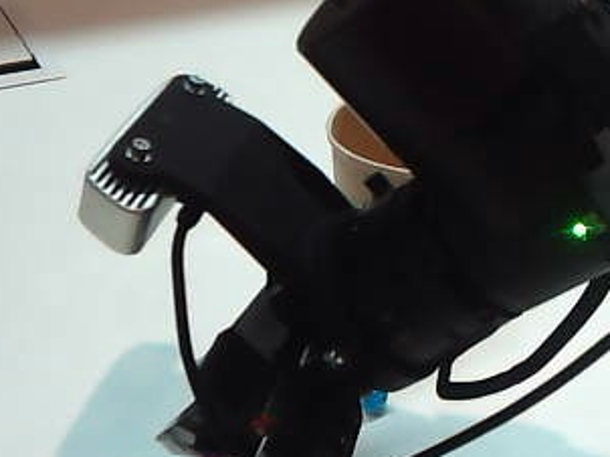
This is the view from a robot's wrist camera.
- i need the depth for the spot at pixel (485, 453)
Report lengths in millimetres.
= 407
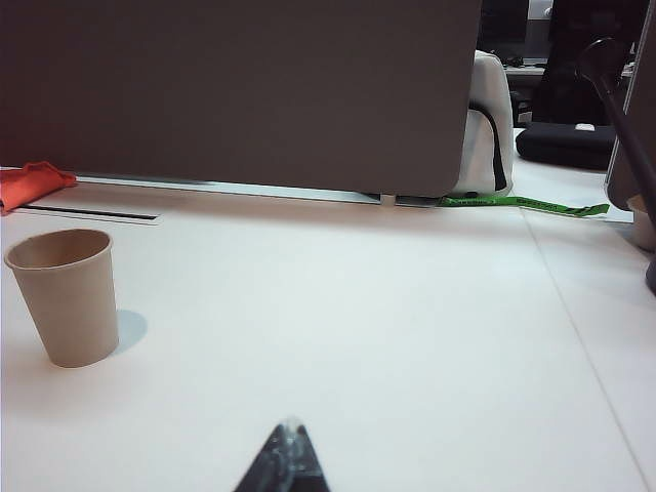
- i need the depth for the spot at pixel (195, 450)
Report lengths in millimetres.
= 302
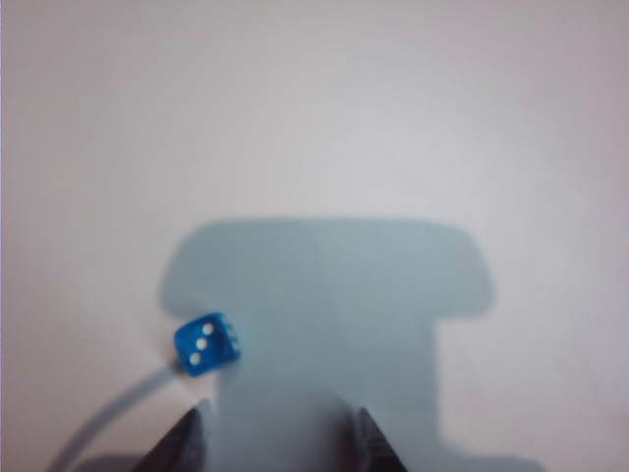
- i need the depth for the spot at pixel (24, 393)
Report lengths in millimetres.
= 110
